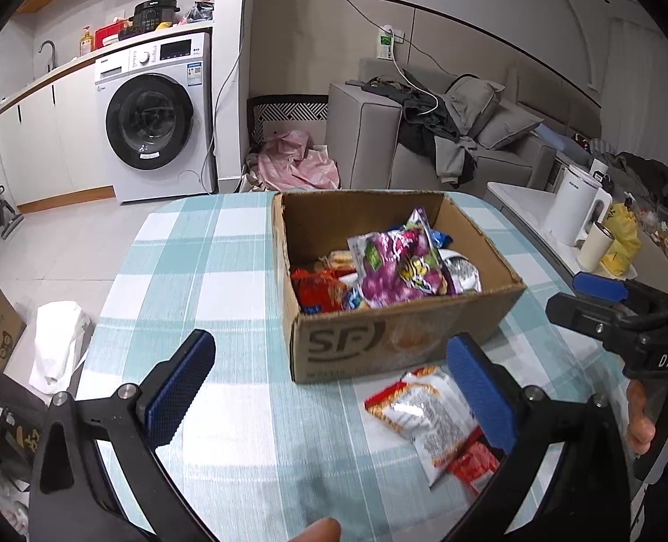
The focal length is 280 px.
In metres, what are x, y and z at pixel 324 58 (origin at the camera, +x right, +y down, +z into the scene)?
(-0.054, -1.322, 1.369)

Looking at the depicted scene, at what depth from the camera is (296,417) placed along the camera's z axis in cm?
20.9

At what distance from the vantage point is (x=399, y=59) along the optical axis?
141.4cm

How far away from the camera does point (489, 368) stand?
0.081m

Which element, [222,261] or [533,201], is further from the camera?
[533,201]

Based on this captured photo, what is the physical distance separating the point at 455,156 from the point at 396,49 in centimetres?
96.5

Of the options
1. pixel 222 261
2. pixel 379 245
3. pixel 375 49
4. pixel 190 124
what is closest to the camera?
pixel 379 245

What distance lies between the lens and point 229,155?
1.235m

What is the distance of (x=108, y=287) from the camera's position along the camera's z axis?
0.808 meters

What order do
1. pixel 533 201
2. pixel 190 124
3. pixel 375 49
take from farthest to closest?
1. pixel 375 49
2. pixel 190 124
3. pixel 533 201

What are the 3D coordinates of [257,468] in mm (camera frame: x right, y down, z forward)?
(-58, 155, 171)

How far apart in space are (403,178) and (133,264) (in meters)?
1.161

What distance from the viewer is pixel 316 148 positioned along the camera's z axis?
1.728 metres

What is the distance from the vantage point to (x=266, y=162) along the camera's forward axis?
1.440 meters

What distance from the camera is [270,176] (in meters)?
1.372

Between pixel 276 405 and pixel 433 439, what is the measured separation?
5.14 inches

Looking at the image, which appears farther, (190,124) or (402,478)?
(190,124)

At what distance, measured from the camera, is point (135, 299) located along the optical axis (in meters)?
0.271

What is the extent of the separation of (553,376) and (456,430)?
0.186 m

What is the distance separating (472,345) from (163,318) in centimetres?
29.1

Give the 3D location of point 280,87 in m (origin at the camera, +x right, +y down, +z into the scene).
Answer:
(-0.339, -1.160, 1.462)

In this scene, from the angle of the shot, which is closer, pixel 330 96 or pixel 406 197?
pixel 406 197

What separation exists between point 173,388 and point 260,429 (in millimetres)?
154
